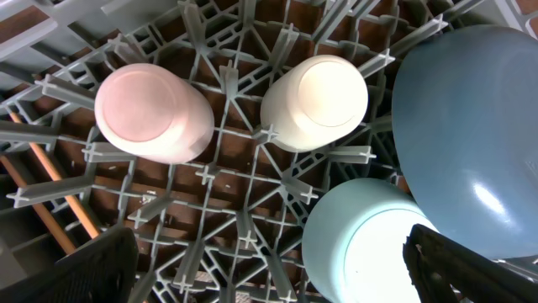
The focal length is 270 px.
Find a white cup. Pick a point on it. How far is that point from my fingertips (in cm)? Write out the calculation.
Where the fingertips would meet: pixel (265, 250), depth ≈ 9.5 cm
White cup: pixel (314, 103), depth ≈ 17.6 cm
Ahead = object depth - fingertip depth = 17.6 - 9.5 = 8.1 cm
Right of the fingertips ≈ 3.1 cm
Down from the fingertips ≈ -6.5 cm
Distance = √(ahead² + right² + down²) = √(8.1² + 3.1² + (-6.5)²) = 10.8 cm
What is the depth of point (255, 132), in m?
0.250
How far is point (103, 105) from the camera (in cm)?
16.3
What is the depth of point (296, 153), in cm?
26.8
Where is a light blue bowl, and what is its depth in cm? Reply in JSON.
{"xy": [466, 93], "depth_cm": 18.6}
